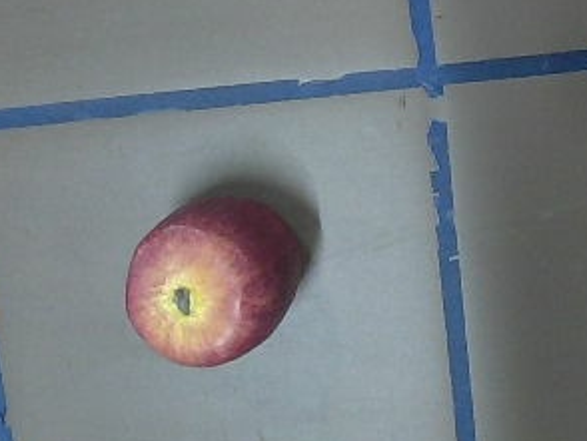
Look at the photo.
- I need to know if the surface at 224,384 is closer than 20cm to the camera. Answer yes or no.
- No.
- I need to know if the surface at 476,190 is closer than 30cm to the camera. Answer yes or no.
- No.
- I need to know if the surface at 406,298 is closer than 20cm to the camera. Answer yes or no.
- No.
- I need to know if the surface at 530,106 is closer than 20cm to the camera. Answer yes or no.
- No.
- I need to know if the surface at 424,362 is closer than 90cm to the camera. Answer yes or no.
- Yes.
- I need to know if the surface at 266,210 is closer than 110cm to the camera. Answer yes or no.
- Yes.
